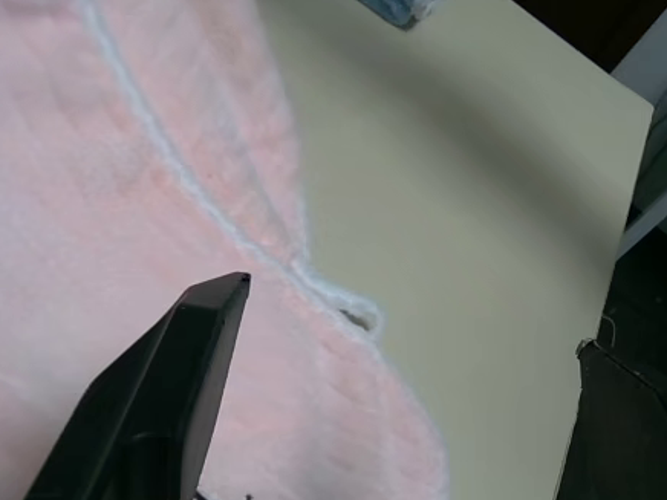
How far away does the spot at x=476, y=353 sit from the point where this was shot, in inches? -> Roughly 9.8 inches.
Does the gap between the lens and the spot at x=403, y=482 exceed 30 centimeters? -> No.
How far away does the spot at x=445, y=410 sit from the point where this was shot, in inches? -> Roughly 8.8 inches.
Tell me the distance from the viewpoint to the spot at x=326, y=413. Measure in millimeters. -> Roughly 196 millimeters.
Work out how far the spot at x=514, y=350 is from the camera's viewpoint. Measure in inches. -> Roughly 10.1 inches.
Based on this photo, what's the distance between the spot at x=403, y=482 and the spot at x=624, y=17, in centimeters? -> Roughly 156.1 centimeters.
